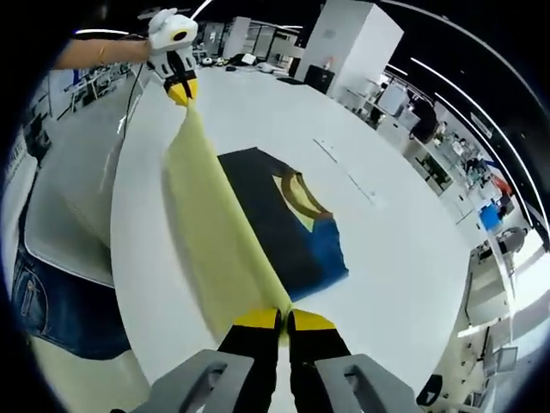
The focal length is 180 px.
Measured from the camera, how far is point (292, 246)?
0.29m

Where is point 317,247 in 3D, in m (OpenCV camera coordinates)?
(0.060, 0.041, 0.303)

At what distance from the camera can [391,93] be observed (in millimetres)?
1549

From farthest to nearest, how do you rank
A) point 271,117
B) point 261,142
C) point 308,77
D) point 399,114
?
point 308,77 → point 399,114 → point 271,117 → point 261,142

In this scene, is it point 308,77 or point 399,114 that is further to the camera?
point 308,77

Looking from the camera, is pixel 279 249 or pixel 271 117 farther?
pixel 271 117

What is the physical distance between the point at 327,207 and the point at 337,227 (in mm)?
51

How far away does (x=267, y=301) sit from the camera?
0.386 feet

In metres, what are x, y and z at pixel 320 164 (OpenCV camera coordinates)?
(0.100, -0.155, 0.457)

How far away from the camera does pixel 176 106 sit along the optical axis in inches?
18.84

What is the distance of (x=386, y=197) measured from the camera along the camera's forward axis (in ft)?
1.56

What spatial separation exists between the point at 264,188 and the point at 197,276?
205mm

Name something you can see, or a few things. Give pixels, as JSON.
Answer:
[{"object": "blue band", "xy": [326, 255]}, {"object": "yellow cloth", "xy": [210, 232]}]

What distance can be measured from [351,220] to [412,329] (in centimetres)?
28.3

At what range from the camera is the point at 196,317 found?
0.641ft

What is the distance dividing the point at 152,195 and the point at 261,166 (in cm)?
23.5

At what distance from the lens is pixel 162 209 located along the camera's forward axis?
0.26m

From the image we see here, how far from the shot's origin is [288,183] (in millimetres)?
373
